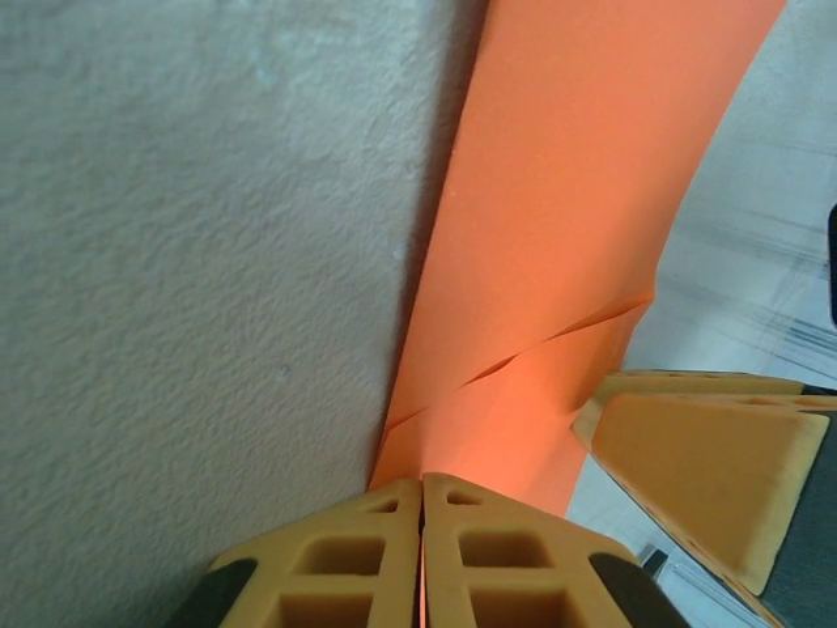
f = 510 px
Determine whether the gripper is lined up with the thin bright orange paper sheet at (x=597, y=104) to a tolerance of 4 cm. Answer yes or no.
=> no
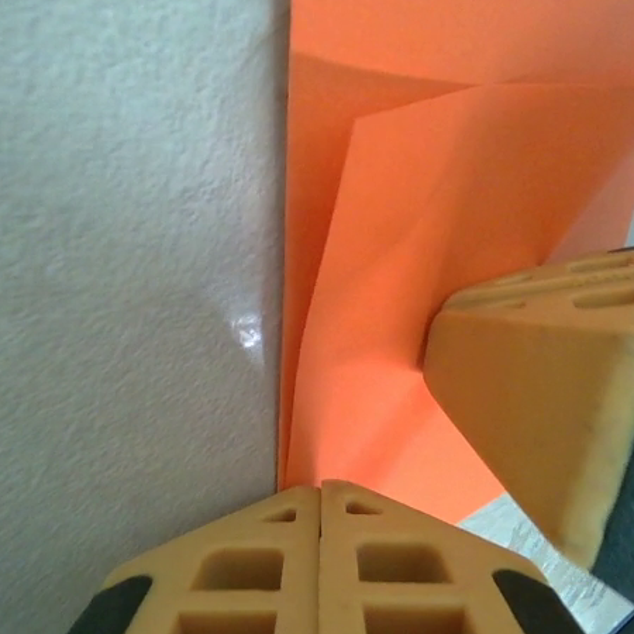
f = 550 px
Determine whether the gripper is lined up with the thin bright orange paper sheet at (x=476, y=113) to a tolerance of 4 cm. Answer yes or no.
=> no
